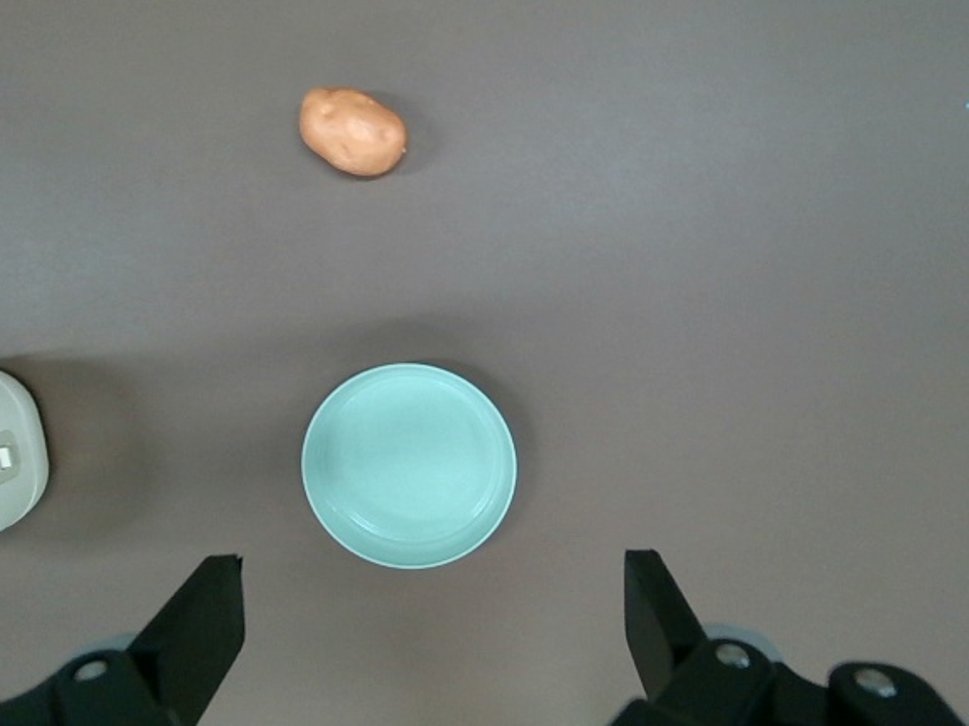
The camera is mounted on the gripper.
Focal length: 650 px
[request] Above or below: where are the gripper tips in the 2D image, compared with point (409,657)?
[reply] above
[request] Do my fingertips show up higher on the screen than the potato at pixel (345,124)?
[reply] no
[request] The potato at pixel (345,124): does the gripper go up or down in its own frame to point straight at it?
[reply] up
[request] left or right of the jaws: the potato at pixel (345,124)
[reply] left
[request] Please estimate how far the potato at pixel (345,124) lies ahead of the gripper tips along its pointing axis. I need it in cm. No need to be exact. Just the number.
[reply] 40
